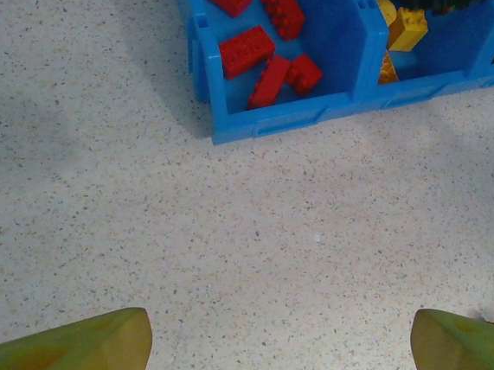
The forward distance from the fingertips along the gripper's axis to the tray near (284, 118) is 25.6 centimeters.
I need to move sideways to line up with the tray near (284, 118), and the move is 0.3 centimeters right.
